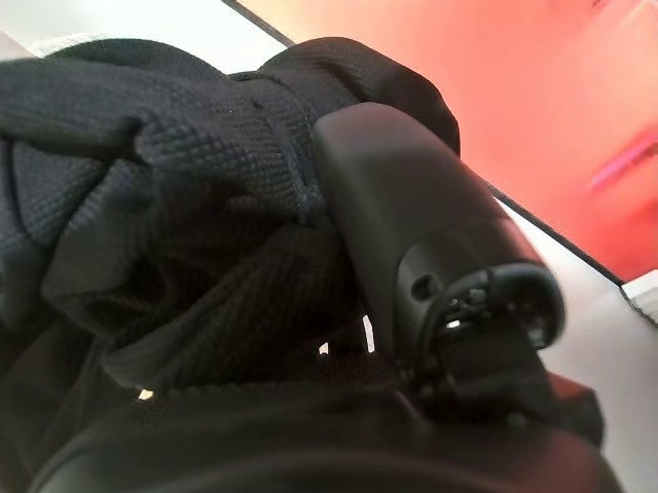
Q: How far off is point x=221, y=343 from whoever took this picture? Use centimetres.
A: 6.5 centimeters
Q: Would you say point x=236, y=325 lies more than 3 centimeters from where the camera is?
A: yes
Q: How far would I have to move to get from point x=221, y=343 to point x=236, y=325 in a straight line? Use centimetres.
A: 0.5 centimeters
